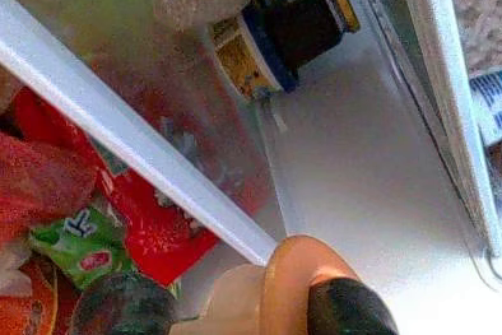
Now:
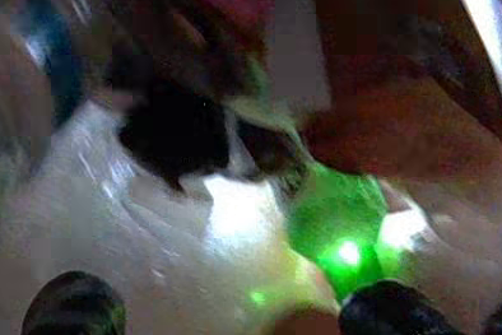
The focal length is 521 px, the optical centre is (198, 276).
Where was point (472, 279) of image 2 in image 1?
[184, 6]
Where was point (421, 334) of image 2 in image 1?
on the gripper
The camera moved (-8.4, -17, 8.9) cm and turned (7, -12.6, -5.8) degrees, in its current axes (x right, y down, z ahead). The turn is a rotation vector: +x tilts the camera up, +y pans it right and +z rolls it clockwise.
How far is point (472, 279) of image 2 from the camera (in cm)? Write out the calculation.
Match in image 1: (184, 6)
Lens distortion: small
Without the rotation = (184, 6) rotated by (-7, 12.6, 5.8) degrees = (321, 83)
Parallax in y = 83 − 279 = -196 px
Pixels from centre = 83 − 276 = -193 px
Depth = (focal length × move down − pixels from centre × move ahead) / parallax = (521 × (-17) − (-193) × 8.9) / (-196) = (-8857 − (-1717.7)) / (-196) = -7139.3 / (-196) = 36.4 cm
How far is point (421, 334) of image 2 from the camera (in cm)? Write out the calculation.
Match in image 1: it moves with the camera, so can't triangulate
Estimated depth ≈ 7.7 cm
